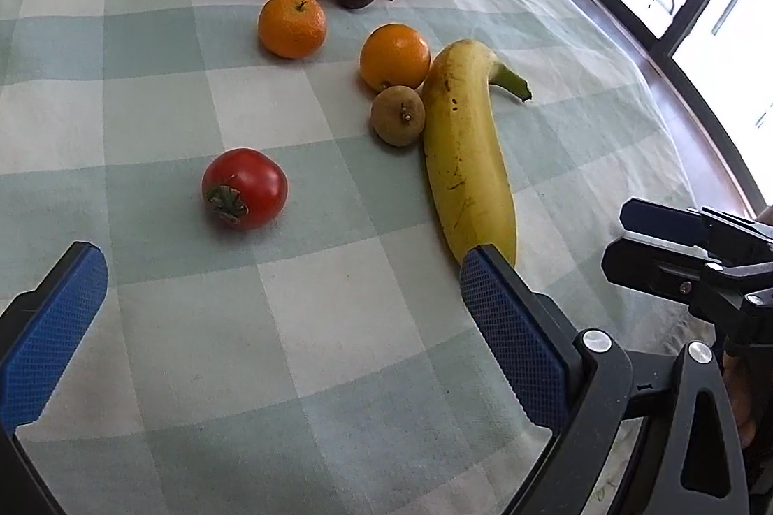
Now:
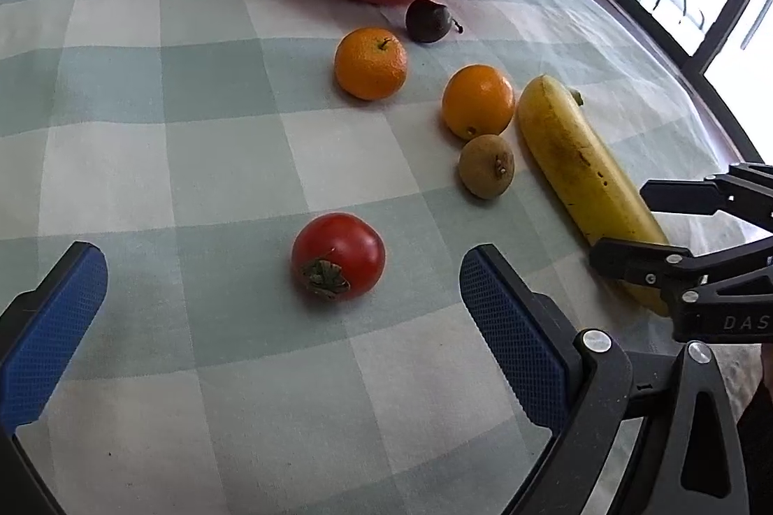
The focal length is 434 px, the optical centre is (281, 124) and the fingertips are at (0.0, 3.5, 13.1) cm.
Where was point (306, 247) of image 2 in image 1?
[212, 177]
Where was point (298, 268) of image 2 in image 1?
[206, 196]
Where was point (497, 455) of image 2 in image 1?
[408, 388]
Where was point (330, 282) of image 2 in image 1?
[231, 206]
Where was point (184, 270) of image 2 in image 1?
[109, 200]
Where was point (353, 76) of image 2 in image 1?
[273, 36]
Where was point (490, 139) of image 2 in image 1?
[396, 89]
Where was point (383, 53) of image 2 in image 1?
[301, 14]
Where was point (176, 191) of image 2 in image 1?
[108, 136]
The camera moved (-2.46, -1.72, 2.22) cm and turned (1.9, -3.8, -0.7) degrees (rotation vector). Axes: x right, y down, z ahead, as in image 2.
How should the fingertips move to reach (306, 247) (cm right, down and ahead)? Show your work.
In image 1: (212, 177)
Lens distortion: small
Without the rotation = (212, 177) rotated by (-1.9, 3.8, 0.7) degrees = (240, 191)
Shift in x = 240 - 306 = -66 px
Pixels from centre = 240 - 281 = -41 px
Depth = (focal length × move right - pixels from centre × move ahead) / shift = (434 × (-2.46) - (-41) × 2.22) / (-66) = (-1067.64 - (-91.02)) / (-66) = -976.62 / (-66) = 14.8 cm
Right of the camera = (x - centre x) × depth / focal length = (306 - 281) × 14.8 / 434 = 0.9 cm
Down from the camera = (y - centre y) × depth / focal length = (247 - 124) × 14.8 / 434 = 4.2 cm
From the fingertips = (right, down, depth) - fingertips = (0.9, 4.2, 14.8) - (0.0, 3.5, 13.1) = (0.9, 0.7, 1.7) cm
Would the fingertips close on that exact spot? maybe
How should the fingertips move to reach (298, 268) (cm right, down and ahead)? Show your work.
In image 1: (206, 196)
Lens distortion: small
Without the rotation = (206, 196) rotated by (-1.9, 3.8, 0.7) degrees = (234, 209)
Shift in x = 234 - 298 = -64 px
Pixels from centre = 234 - 281 = -47 px
Depth = (focal length × move right - pixels from centre × move ahead) / shift = (434 × (-2.46) - (-47) × 2.22) / (-64) = (-1067.64 - (-104.34)) / (-64) = -963.3 / (-64) = 15.1 cm
Right of the camera ≈ 0.6 cm
Down from the camera ≈ 5.2 cm
From the fingertips = (right, down, depth) - fingertips = (0.6, 5.2, 15.1) - (0.0, 3.5, 13.1) = (0.6, 1.7, 2.0) cm
Would the fingertips close on that exact spot? no
